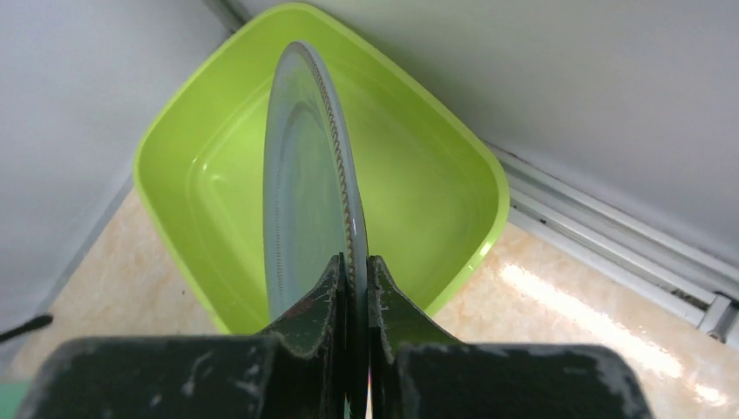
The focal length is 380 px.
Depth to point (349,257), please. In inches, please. about 4.5 inches
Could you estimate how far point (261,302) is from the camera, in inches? about 15.6 inches
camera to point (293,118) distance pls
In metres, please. about 0.221 metres
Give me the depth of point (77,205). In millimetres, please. about 503 millimetres
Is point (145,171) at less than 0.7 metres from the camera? yes
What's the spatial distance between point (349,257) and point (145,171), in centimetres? about 38.6 centimetres
